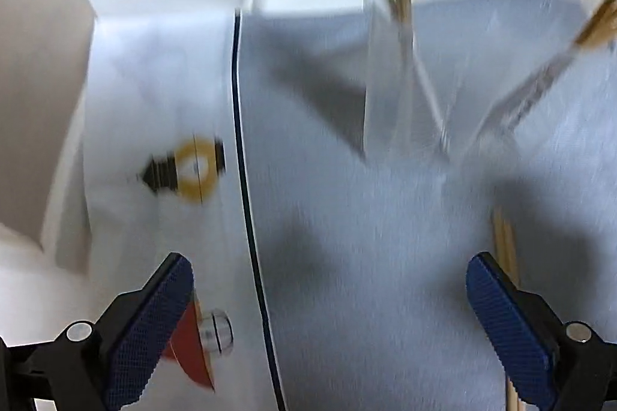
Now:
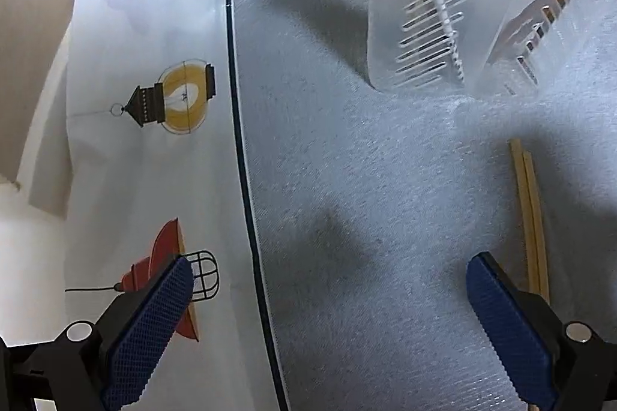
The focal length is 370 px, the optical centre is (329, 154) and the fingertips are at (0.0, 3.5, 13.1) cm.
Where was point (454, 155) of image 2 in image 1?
[442, 226]
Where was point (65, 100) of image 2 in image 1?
[83, 168]
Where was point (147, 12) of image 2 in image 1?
[158, 83]
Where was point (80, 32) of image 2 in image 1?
[94, 101]
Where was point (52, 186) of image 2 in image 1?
[73, 248]
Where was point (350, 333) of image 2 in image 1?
[347, 381]
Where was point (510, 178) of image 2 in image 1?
[491, 245]
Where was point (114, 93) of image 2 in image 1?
[129, 163]
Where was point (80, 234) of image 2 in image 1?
[101, 293]
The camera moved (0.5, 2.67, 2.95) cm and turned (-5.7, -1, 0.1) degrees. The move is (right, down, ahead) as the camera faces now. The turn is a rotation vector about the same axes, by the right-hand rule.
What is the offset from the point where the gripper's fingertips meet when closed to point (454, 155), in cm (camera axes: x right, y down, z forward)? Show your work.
In image 1: (442, 226)
Lens distortion: too large to triangulate
Depth ≈ 24.1 cm
Right of the camera ≈ 8.5 cm
Down from the camera ≈ 0.1 cm
Offset = (right, down, depth) - fingertips = (8.5, 0.1, 24.1) - (0.0, 3.5, 13.1) = (8.5, -3.4, 11.0) cm
Between the fingers? no
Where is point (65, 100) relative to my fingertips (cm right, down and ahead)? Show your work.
In image 1: (83, 168)
Lens distortion: too large to triangulate
Depth ≈ 22.8 cm
Right of the camera ≈ -20.2 cm
Down from the camera ≈ -4.1 cm
Offset = (right, down, depth) - fingertips = (-20.2, -4.1, 22.8) - (0.0, 3.5, 13.1) = (-20.2, -7.6, 9.7) cm
Between the fingers? no
